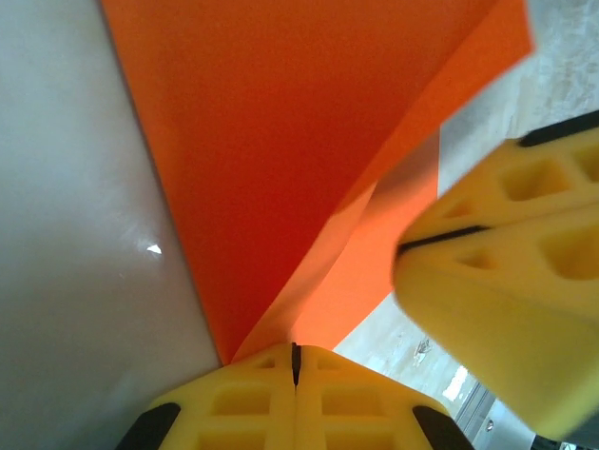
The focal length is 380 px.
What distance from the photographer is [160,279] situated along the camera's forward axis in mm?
64

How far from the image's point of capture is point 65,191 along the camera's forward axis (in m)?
0.050

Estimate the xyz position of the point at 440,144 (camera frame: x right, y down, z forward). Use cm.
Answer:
(4.9, -2.8, 12.9)

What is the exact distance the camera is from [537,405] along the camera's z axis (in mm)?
63

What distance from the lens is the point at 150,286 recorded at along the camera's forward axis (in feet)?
0.205

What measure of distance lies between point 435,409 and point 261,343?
37 millimetres

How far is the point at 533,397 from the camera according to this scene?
6.2 cm

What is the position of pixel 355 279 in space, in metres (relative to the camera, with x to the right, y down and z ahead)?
(0.016, 0.016, 0.109)

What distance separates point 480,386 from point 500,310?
10.04 inches

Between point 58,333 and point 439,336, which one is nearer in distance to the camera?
point 58,333

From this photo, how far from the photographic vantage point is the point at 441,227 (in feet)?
0.236

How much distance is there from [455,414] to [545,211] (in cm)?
22.1

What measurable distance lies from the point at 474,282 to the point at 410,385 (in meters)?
0.124

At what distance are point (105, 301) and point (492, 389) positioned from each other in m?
0.070

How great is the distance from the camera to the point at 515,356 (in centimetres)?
6.1

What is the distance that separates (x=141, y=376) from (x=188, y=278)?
0.062 ft

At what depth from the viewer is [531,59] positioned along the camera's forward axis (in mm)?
177

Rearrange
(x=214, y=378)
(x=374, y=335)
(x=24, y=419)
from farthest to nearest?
(x=374, y=335) → (x=214, y=378) → (x=24, y=419)

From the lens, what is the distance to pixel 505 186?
7.8 centimetres

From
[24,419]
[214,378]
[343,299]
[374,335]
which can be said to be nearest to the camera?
[24,419]

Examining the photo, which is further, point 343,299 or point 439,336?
point 343,299

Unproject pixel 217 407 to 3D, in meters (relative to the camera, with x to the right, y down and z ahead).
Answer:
(-0.015, 0.033, 0.068)

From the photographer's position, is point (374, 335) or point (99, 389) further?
point (374, 335)
